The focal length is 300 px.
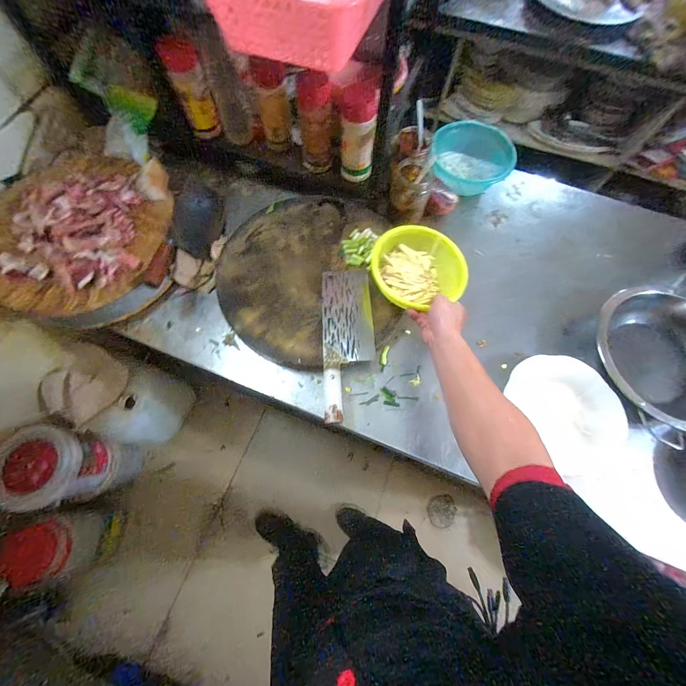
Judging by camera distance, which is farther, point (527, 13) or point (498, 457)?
point (527, 13)

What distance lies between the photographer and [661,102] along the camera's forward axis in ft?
3.327

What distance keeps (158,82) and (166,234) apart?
33.7 cm

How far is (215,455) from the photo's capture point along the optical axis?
4.232ft

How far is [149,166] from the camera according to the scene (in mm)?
630

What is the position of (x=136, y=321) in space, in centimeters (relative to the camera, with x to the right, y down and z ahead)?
(-43.7, -4.6, 63.6)

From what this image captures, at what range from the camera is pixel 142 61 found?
0.613 m

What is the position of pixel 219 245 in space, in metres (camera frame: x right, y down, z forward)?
(-0.270, -0.213, 0.654)

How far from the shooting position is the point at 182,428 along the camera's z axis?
4.102 ft

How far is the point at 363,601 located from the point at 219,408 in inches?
36.23

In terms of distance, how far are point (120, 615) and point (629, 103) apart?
249.0 centimetres

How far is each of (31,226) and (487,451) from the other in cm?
85.5

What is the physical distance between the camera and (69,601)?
92.0cm

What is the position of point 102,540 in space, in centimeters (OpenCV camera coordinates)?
(-82.6, 67.8, 103.1)

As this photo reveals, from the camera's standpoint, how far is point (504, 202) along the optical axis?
771mm

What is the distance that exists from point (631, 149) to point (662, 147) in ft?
0.282

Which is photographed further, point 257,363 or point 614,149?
point 614,149

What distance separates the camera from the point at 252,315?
24.03 inches

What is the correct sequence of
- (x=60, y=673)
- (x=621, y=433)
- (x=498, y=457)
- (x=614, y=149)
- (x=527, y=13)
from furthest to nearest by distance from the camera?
(x=614, y=149) > (x=527, y=13) > (x=60, y=673) > (x=621, y=433) > (x=498, y=457)

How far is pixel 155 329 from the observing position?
62.8cm

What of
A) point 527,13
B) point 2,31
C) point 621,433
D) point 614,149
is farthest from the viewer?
point 614,149

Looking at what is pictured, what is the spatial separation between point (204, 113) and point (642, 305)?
1.045 metres

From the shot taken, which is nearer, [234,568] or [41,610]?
[41,610]
